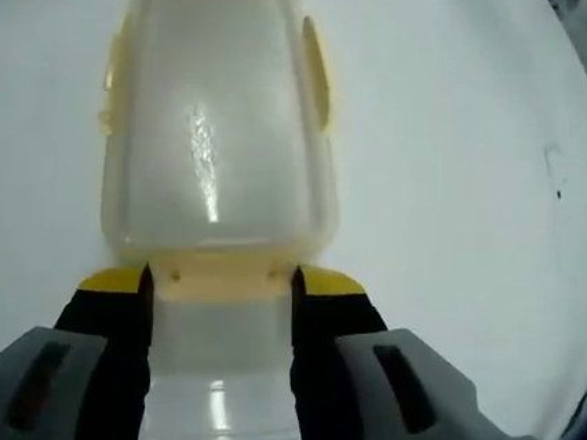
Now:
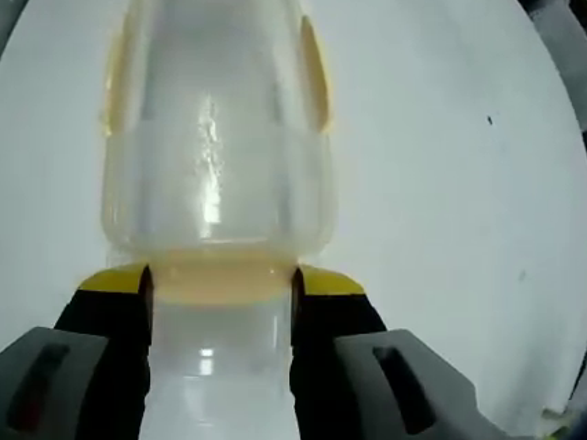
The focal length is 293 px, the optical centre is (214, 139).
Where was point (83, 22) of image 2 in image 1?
[6, 96]
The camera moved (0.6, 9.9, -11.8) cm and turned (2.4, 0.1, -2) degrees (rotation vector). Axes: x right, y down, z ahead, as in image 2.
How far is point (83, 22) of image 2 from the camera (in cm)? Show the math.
Same point in image 1: (6, 96)
Lens distortion: too large to triangulate
Estimated depth ~ 27.3 cm
